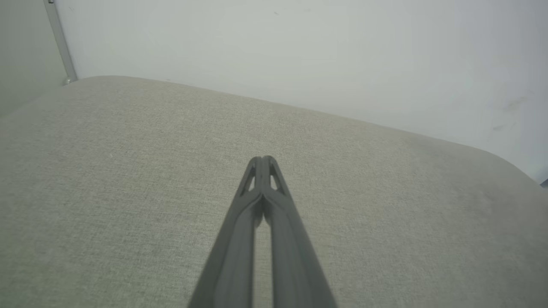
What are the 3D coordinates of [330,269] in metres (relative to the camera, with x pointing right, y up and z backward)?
(0.055, -0.119, -0.199)

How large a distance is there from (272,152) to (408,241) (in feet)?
0.655

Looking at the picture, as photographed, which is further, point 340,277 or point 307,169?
point 307,169

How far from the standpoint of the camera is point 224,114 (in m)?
0.374

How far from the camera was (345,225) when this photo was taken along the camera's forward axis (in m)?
0.236

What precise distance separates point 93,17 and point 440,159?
89.4 centimetres

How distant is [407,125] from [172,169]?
2.426 ft

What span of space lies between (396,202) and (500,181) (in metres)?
0.319

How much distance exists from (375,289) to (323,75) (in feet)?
1.780

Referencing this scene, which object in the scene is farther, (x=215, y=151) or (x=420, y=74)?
(x=420, y=74)

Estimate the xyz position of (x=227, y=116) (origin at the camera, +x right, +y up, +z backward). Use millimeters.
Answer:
(-81, 53, -373)

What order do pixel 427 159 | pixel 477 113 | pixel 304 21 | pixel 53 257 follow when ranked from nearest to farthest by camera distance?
pixel 53 257 < pixel 427 159 < pixel 304 21 < pixel 477 113

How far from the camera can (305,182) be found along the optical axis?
0.275 metres

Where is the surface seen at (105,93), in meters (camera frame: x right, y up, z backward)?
(-0.297, 0.094, -0.366)

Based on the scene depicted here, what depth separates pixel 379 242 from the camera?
22.9cm

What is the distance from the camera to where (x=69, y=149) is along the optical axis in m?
0.240

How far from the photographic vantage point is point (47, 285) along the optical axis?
5.54 inches

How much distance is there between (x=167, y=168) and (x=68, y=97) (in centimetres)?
26.0

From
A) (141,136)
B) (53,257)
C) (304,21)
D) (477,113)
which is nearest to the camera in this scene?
(53,257)

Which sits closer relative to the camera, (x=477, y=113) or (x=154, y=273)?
(x=154, y=273)

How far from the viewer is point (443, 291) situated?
0.674 feet

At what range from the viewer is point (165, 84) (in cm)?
44.8

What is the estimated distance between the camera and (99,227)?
179 mm
